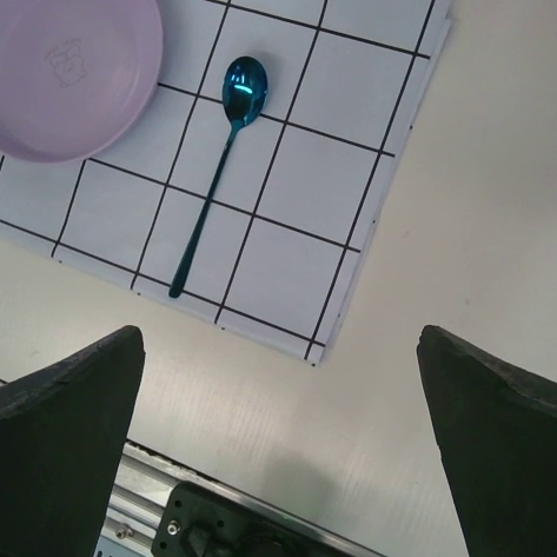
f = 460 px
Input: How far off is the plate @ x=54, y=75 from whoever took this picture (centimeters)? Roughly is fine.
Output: Close to 42 centimeters.
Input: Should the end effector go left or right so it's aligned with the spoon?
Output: Looks like left.
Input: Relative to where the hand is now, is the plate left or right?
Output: Looks like left.
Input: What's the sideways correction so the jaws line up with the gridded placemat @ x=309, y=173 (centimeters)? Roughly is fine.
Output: Roughly 2 centimeters right.
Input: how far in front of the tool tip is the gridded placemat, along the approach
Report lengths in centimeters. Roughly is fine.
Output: 23 centimeters more.
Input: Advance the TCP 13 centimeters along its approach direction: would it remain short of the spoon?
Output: yes
